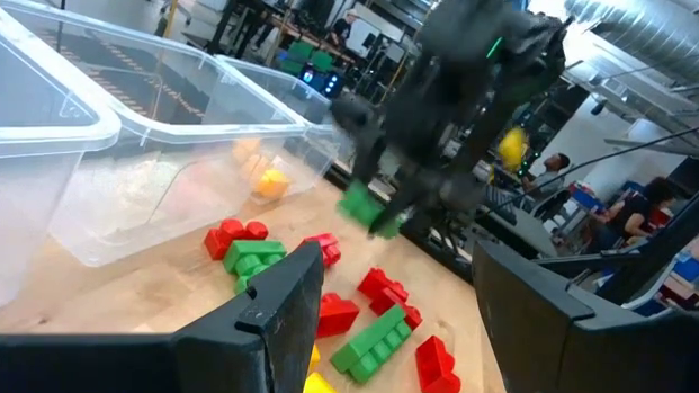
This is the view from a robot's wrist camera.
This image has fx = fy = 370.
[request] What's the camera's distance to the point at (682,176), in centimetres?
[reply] 425 centimetres
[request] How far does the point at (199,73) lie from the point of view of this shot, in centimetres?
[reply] 47 centimetres
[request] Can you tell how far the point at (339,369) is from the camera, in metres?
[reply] 0.36 metres
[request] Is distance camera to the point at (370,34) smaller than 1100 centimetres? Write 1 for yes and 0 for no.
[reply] 1
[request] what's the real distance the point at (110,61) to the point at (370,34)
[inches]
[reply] 183 inches
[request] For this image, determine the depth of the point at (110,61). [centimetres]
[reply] 37 centimetres
